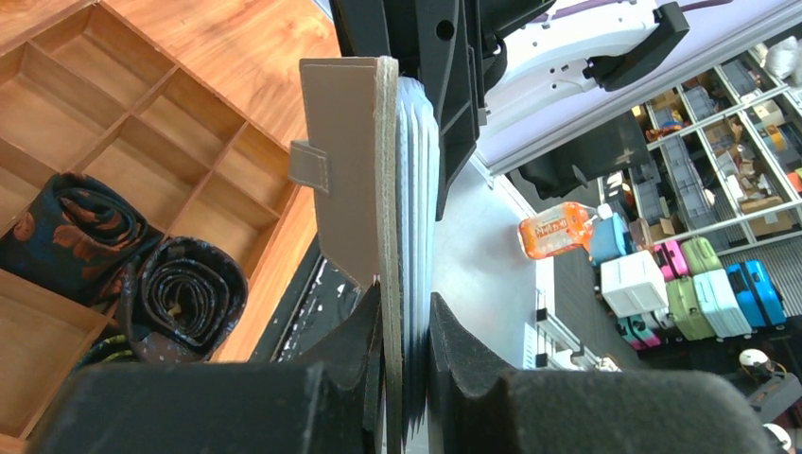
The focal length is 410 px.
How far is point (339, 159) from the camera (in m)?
0.153
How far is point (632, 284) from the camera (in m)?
3.547
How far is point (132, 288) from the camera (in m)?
0.283
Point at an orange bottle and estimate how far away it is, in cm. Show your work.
Pixel: (558, 231)
Opposite edges: (520, 236), (595, 222)
Span in the image = √((595 - 520)² + (236 - 222)²) = 76 px
Real span ≈ 16.2 cm
Distance from the camera = focal length × real span / span in the image = 410 × 16.2 / 76 = 87.4 cm
